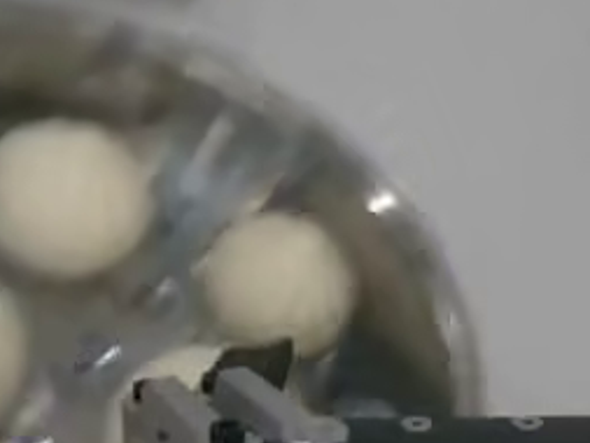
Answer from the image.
What is the depth value of the spot at pixel 164,127? Answer in cm. Answer: about 42.5 cm
So which is further, the spot at pixel 5,31 or the spot at pixel 448,124? Answer: the spot at pixel 448,124
Relative to the camera, is the spot at pixel 567,231 farther off than the spot at pixel 213,101? Yes or no? Answer: yes
Depth to the spot at pixel 409,292, please. Answer in cm. Answer: about 36.9 cm
How long would a straight line from the spot at pixel 453,367 to the spot at pixel 567,231 be? Answer in cm. Answer: about 21.6 cm
distance camera the spot at pixel 453,367
Answer in cm. Answer: about 33.8 cm
need distance the spot at pixel 5,31 to the spot at pixel 409,292
Answer in cm. Answer: about 22.2 cm
Report the point-to-point distance between the spot at pixel 448,124 and the spot at pixel 164,127. Answer in cm. Answer: about 25.9 cm
